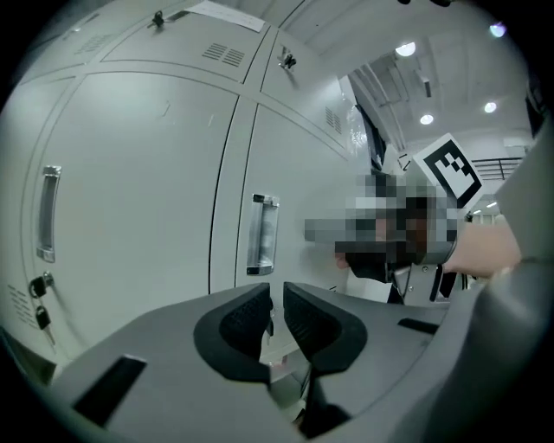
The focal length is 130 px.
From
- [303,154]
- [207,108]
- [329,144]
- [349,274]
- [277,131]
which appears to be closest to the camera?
[207,108]

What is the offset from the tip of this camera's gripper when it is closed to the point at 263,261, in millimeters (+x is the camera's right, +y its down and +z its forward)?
(-27, 5, 68)

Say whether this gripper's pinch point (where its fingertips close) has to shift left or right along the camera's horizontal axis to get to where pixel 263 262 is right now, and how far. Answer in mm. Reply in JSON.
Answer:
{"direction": "left", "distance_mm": 27}

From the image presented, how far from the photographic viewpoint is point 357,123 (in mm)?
594

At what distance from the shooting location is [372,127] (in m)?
3.516

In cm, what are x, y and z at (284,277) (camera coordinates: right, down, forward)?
(1.2, 9.1, 19.9)

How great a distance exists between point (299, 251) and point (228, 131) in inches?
8.19

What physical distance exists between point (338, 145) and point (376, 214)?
0.276 metres

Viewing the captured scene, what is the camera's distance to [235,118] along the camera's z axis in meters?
0.150

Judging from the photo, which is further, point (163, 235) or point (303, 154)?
point (303, 154)

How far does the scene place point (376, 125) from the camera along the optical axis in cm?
337.9

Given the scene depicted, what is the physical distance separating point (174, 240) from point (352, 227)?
0.179 meters

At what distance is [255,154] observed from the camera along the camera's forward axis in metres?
0.169

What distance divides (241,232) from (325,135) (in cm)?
28.1

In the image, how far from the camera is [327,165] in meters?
0.260

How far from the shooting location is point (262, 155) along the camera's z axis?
0.572 ft

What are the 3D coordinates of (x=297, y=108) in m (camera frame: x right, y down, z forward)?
(0.041, -0.222, 0.213)

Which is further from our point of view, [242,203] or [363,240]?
[242,203]

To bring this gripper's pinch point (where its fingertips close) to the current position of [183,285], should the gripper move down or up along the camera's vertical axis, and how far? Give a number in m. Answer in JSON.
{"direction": "down", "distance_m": 0.020}

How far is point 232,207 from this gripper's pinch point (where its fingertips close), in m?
0.102

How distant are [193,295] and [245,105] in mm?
265

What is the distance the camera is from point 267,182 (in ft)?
0.590

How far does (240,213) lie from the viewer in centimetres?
15.9

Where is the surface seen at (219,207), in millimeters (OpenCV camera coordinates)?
(-67, -15, 145)

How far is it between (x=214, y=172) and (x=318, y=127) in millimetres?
250

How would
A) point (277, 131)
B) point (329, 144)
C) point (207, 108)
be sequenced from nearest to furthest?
point (207, 108) < point (277, 131) < point (329, 144)

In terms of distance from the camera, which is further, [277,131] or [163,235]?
[277,131]
